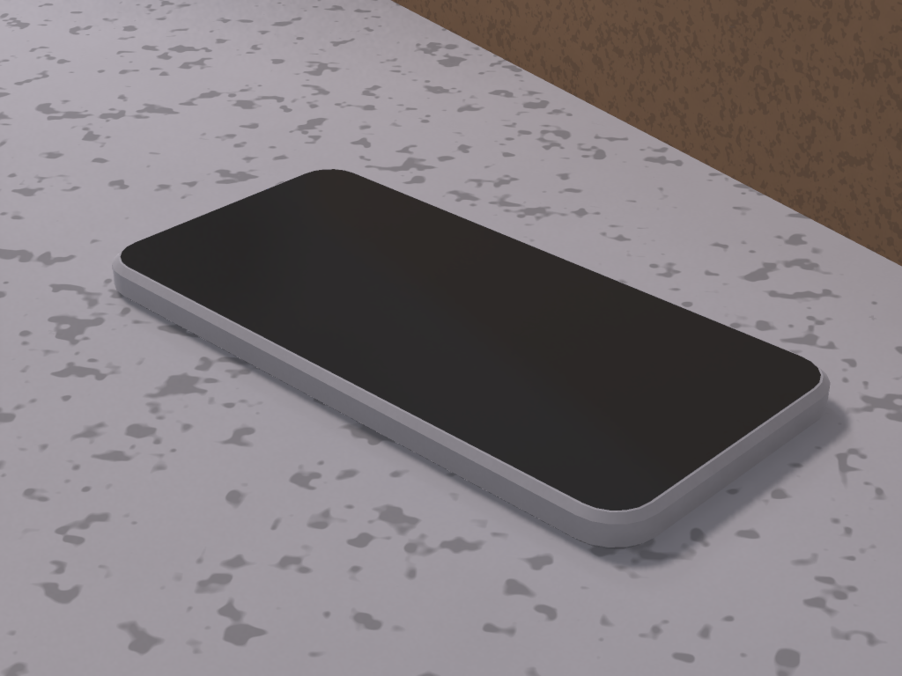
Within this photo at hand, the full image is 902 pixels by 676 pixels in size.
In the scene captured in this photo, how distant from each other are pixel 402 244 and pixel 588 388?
73mm

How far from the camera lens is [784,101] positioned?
0.406 m

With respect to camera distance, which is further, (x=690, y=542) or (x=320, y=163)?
(x=320, y=163)

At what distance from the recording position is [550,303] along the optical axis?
355mm

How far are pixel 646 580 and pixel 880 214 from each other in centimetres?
14.1

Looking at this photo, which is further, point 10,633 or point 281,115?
point 281,115

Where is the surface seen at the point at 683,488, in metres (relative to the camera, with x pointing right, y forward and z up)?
(0.041, 0.297, -0.027)

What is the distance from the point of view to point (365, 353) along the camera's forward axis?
13.25 inches

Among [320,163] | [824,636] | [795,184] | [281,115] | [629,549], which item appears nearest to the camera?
[824,636]

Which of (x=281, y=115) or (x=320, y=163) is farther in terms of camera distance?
(x=281, y=115)

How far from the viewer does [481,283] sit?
36.2 cm

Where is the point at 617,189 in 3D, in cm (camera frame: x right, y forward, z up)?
(4.3, 42.4, 3.8)

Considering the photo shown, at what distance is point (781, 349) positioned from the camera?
13.29 inches

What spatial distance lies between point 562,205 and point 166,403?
0.126m

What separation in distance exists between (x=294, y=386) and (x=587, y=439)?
0.065 meters

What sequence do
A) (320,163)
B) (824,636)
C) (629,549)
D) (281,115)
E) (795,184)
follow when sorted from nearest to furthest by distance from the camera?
(824,636), (629,549), (795,184), (320,163), (281,115)

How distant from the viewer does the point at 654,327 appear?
34.5 cm

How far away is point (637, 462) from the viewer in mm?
302

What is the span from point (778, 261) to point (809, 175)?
2.9 cm

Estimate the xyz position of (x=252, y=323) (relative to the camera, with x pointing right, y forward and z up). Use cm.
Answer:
(-4.2, 34.7, 0.3)

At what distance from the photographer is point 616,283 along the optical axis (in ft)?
1.189

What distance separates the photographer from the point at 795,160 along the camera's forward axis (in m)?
0.408
